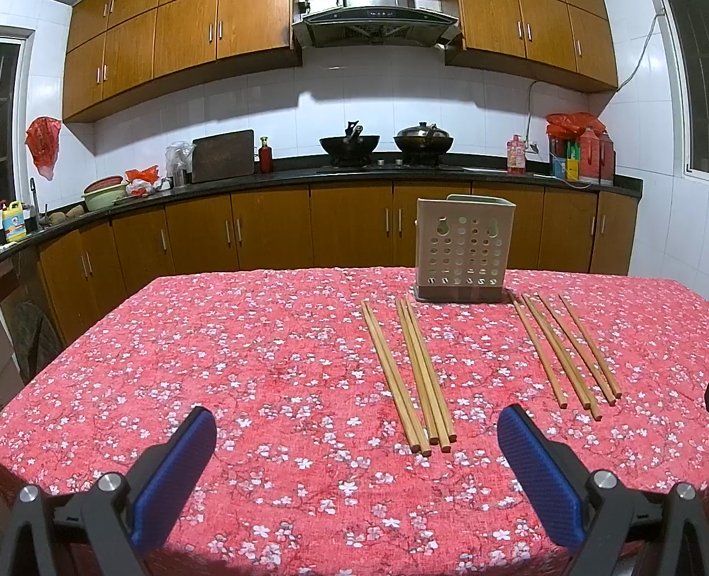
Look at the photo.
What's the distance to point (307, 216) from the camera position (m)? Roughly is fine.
about 1.57 m
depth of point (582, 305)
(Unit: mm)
about 453 mm
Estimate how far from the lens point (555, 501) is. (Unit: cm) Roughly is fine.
about 6 cm
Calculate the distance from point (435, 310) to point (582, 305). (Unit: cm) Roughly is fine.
about 25 cm
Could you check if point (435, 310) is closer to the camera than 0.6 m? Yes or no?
yes
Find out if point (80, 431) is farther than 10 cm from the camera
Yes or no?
yes
